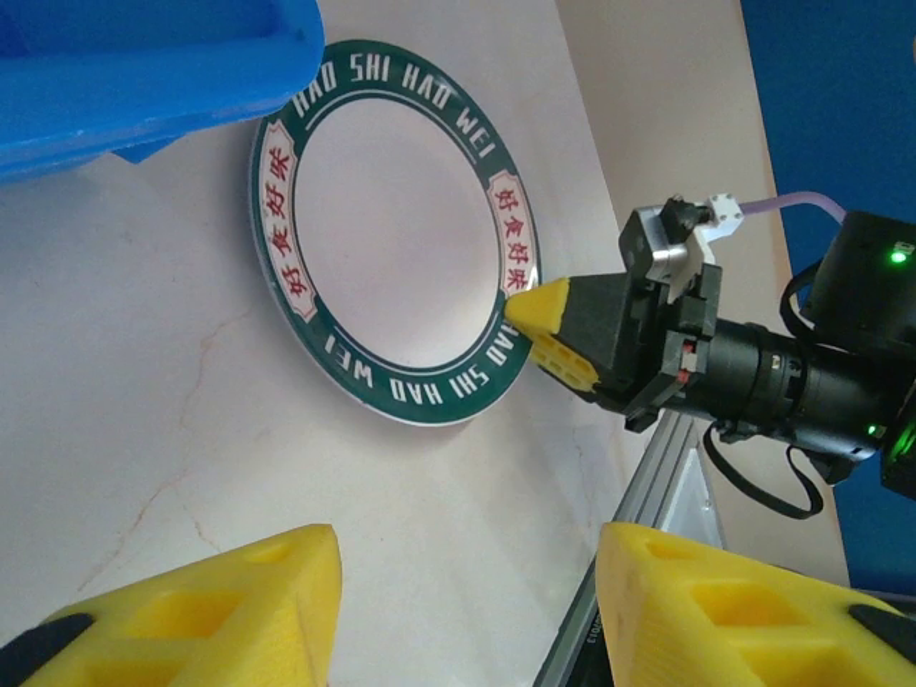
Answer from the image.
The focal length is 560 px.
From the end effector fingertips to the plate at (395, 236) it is 7.9 inches.
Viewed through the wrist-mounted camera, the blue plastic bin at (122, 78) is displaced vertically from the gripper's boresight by 2.8 inches up.
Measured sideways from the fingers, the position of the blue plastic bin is 2.2 inches left.
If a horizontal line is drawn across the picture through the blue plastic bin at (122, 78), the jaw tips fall below it.
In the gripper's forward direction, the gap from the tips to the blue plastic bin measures 1.2 inches.
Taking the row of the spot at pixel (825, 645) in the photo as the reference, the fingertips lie above it.
